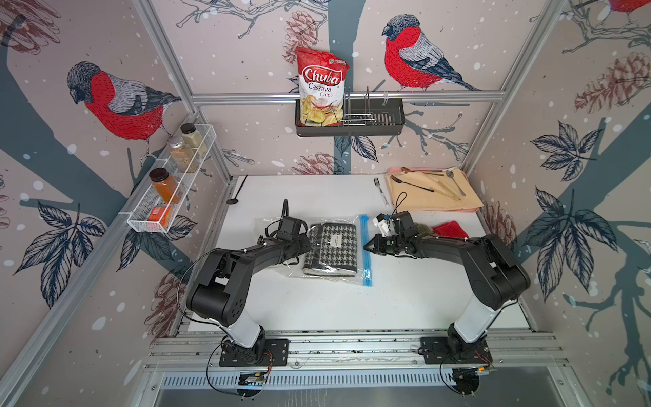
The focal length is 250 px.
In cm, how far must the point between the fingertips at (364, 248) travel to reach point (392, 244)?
14.3
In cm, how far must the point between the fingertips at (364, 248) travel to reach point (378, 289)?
15.2
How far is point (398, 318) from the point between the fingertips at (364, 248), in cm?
26.1
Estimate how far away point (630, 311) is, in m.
0.57
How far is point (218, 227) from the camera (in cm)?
107.5
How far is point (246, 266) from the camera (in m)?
0.49
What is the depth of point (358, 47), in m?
0.86
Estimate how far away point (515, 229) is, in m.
0.93
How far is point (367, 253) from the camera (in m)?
0.93
